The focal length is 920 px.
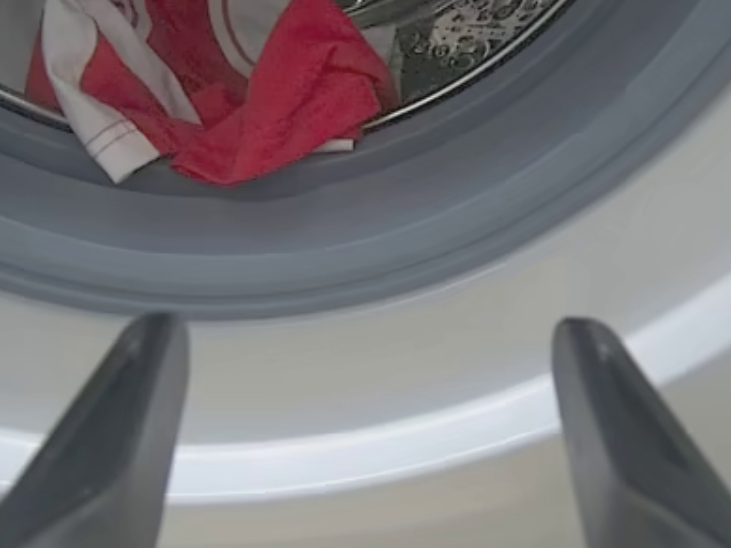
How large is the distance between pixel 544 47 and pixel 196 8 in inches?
12.54

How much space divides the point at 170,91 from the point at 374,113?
78 millimetres

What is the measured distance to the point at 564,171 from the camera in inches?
10.81

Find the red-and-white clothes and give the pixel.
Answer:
(235,85)

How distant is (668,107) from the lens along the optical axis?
262 mm

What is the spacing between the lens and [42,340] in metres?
0.30

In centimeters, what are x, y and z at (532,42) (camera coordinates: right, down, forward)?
(5.6, -7.7, 30.3)

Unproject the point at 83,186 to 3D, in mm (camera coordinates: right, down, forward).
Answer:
(-92, -28, 301)

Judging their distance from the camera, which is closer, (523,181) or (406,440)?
(523,181)

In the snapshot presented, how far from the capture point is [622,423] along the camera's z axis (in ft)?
0.27

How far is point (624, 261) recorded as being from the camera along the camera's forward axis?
308 millimetres

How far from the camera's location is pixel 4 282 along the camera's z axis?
28.1 cm

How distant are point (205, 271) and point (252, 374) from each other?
5.0 cm

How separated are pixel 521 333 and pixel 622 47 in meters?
0.11

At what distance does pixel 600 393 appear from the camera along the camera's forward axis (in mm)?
87

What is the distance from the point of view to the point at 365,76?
12.98 inches
